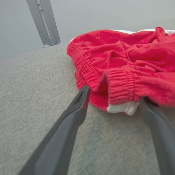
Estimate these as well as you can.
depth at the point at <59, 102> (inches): 6.1
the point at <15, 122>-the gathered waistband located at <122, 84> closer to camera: gathered waistband located at <122, 84>
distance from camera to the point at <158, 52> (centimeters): 12.7
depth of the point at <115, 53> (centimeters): 15.2
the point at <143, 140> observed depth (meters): 0.111
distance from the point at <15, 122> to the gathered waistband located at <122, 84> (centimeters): 12.3
